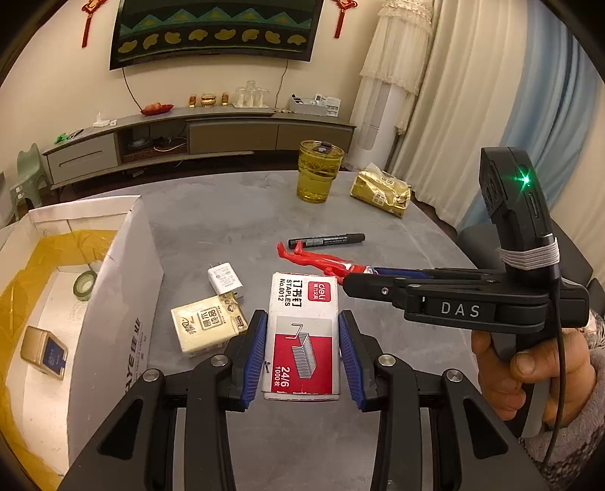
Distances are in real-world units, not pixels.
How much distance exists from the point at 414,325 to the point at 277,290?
24.6 centimetres

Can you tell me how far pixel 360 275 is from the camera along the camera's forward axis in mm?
168

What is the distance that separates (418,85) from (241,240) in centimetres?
186.7

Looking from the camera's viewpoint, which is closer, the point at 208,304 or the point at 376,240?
the point at 208,304

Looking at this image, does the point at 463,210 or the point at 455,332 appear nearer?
the point at 455,332

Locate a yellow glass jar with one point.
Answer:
[320, 172]

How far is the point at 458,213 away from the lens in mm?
1401

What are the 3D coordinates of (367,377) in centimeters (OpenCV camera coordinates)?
(2.3, 4.3, 7.2)

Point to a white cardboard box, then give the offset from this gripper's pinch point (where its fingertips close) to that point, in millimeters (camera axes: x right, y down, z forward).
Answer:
(113, 287), offset (-148, -10, 6)

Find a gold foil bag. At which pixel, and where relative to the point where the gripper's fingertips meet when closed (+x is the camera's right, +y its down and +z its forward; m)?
(382, 192), offset (0.179, -0.176, 0.355)

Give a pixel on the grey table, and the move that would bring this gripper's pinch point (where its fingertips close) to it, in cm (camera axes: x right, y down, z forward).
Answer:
(235, 211), offset (-12.2, -11.6, 27.3)

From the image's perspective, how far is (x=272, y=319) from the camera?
11.6cm

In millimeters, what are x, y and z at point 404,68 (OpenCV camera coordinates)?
(730, -1337, 1130)

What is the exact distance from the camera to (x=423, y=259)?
401mm

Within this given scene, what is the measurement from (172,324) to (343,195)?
43.4 cm

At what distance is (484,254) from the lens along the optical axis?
67.7 cm

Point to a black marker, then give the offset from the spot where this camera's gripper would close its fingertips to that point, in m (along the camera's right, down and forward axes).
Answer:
(327, 240), offset (0.040, -0.060, 0.237)

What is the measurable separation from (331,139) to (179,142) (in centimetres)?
107.5

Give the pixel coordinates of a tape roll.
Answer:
(85, 284)

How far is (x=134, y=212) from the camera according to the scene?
181 millimetres

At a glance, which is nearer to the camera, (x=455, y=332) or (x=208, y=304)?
(x=208, y=304)

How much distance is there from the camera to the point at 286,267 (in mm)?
327

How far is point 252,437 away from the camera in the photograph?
16.3cm
